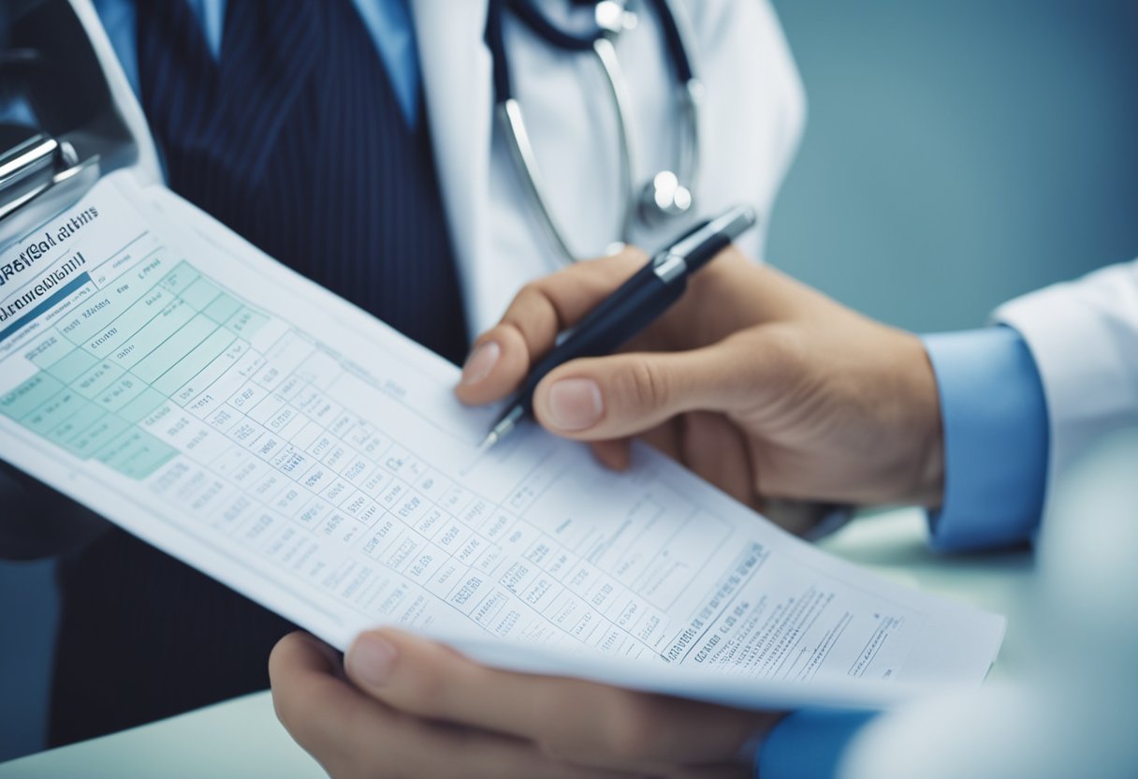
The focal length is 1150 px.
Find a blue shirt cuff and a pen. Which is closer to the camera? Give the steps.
Blue shirt cuff: at (989, 437), depth ≈ 39.9 cm
Pen: at (631, 306), depth ≈ 35.5 cm
Comparison: 35.5 < 39.9
Closer: pen
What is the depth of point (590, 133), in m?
0.428
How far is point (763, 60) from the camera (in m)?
0.490
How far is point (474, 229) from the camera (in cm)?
38.4
